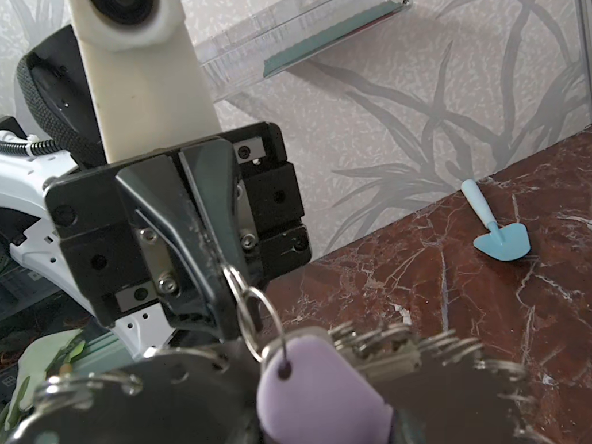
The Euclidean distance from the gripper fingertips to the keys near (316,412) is 1.3 centimetres.
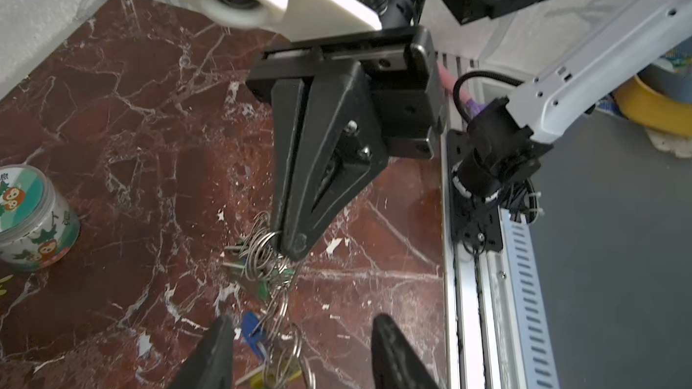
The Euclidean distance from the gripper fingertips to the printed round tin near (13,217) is 37.5 centimetres.
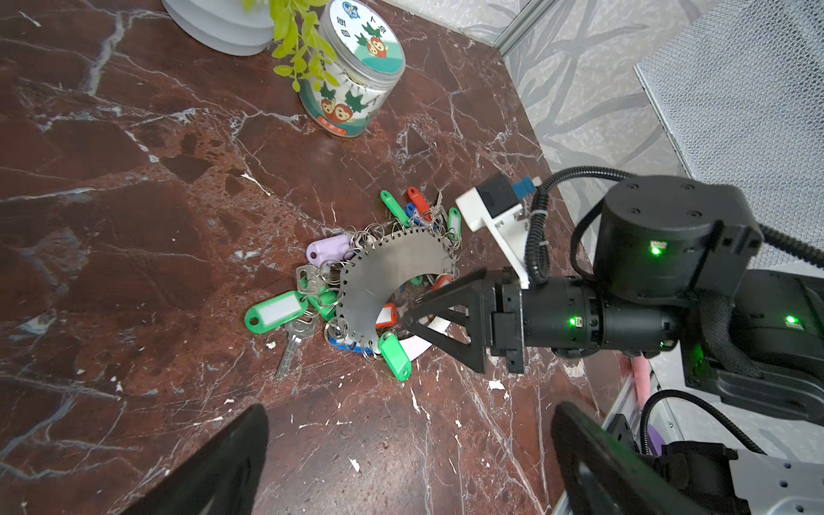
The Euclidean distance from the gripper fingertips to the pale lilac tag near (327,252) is 20.0 centimetres.
